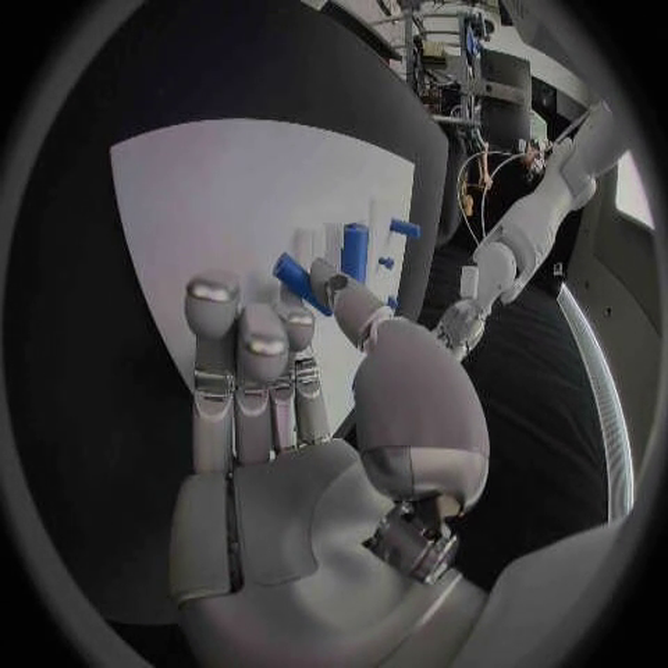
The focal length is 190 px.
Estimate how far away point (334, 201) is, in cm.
15.8
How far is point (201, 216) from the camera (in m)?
0.084
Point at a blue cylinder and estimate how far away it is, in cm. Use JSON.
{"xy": [355, 235], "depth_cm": 15.7}
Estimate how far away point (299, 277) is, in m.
0.116
